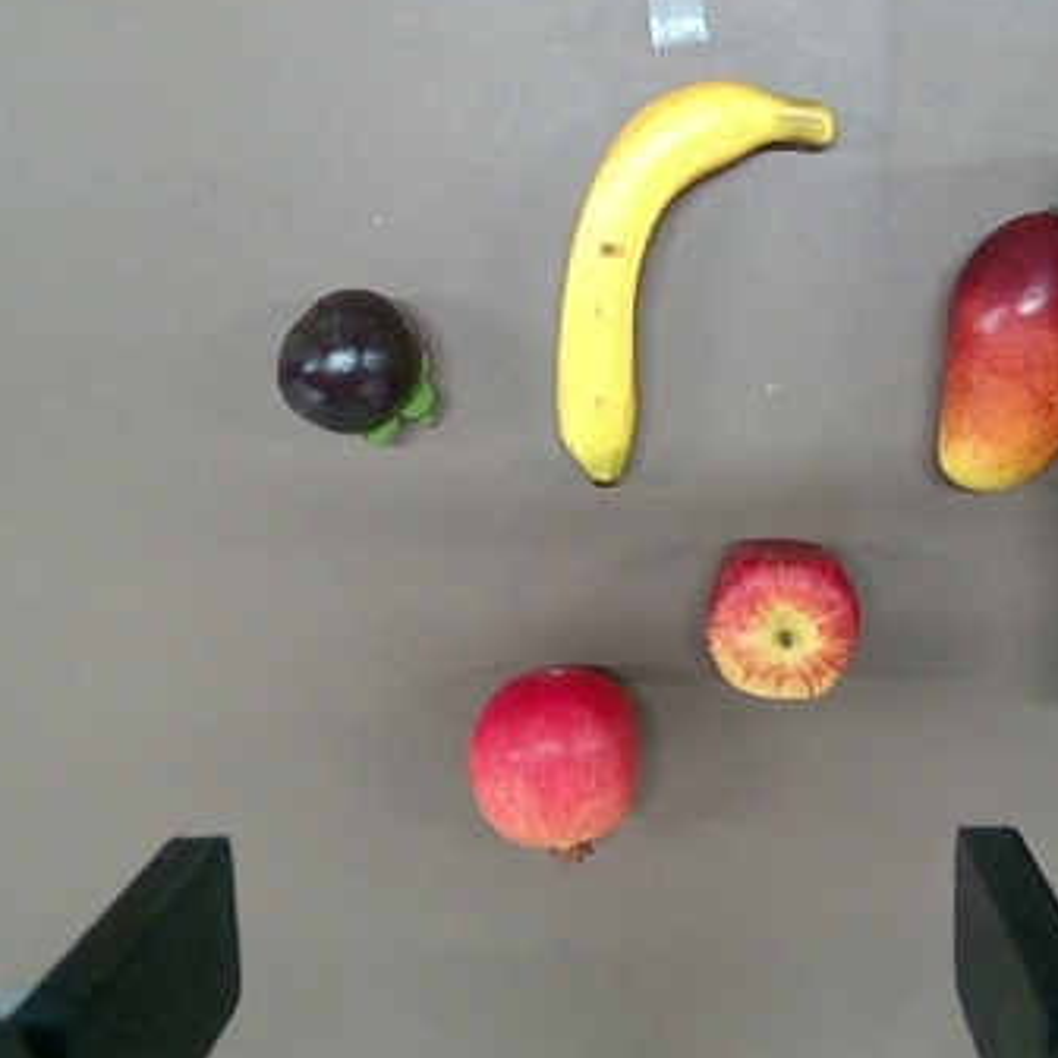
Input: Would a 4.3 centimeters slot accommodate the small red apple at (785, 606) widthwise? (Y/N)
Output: N
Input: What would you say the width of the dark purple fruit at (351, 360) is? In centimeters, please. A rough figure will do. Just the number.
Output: 6
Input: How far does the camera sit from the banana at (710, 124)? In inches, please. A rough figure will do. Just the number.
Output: 20
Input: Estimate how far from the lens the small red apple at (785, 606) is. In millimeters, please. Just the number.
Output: 513
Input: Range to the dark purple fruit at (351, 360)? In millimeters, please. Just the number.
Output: 507
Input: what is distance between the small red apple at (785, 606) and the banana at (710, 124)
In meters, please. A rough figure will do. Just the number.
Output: 0.20
